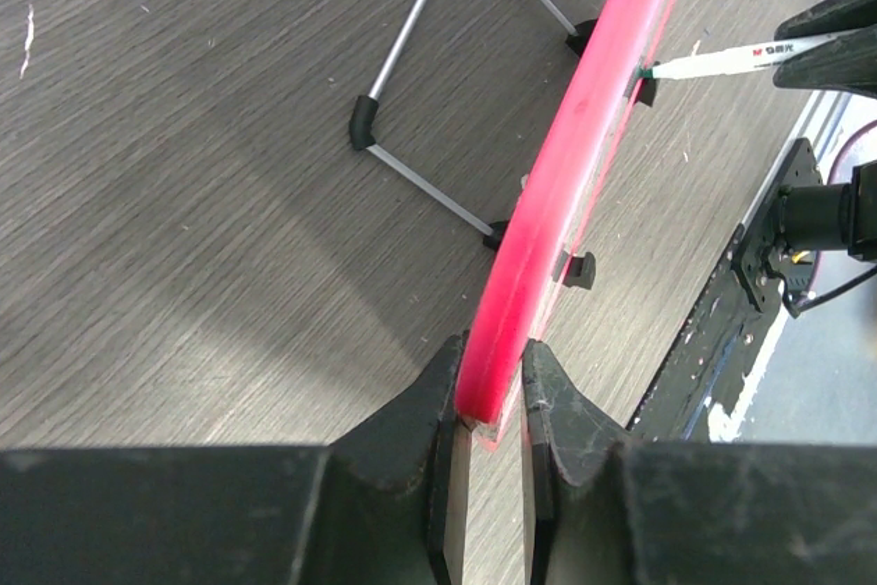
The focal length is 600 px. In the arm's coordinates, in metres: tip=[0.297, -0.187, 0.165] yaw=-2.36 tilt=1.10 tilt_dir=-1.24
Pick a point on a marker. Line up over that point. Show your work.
Marker: at (755, 57)
Spot straight below the gripper: (273, 332)
Error right in the picture ≈ 0.133 m
Error up in the picture ≈ 0.112 m
Picture right, in the arm's axes = (cos(yaw), sin(yaw)) = (cos(-2.36), sin(-2.36)) = (-0.710, -0.704)
Picture up, in the arm's axes = (-sin(yaw), cos(yaw)) = (0.704, -0.710)
Move = error right × picture right + error up × picture up = 0.133 × (-0.710, -0.704) + 0.112 × (0.704, -0.710) = (-0.016, -0.173) m
New position = tip + move = (0.297, -0.187) + (-0.016, -0.173) = (0.281, -0.360) m
Length of the move = √((-0.016)² + (-0.173)²) = 0.174 m
Lined up before the move (within 0.02 m)? 0.174 ≥ 0.02, so no
